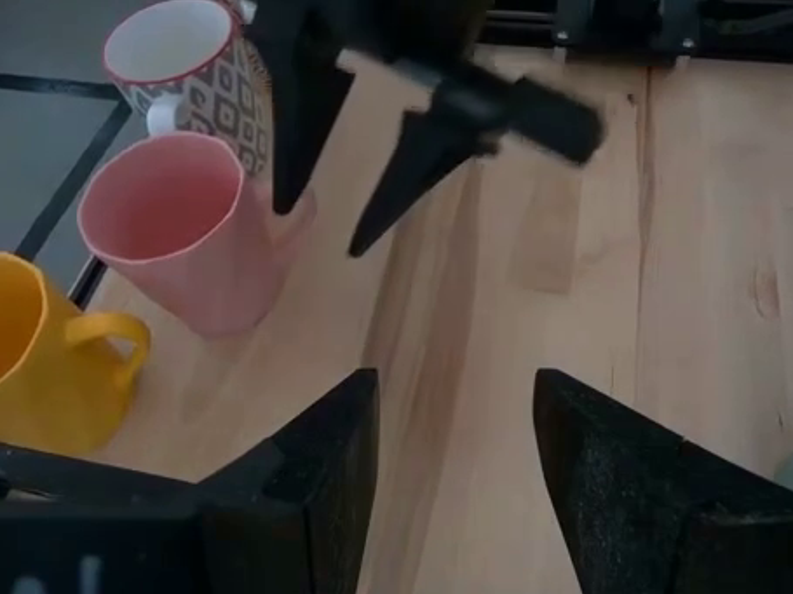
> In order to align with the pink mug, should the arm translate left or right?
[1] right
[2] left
[2]
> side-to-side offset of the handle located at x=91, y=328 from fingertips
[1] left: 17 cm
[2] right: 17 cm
[1]
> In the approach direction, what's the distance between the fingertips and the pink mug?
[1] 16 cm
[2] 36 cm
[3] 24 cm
[3]
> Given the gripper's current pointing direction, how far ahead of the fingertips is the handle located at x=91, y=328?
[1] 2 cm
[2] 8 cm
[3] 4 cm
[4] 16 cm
[4]
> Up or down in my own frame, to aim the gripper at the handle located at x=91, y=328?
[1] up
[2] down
[2]
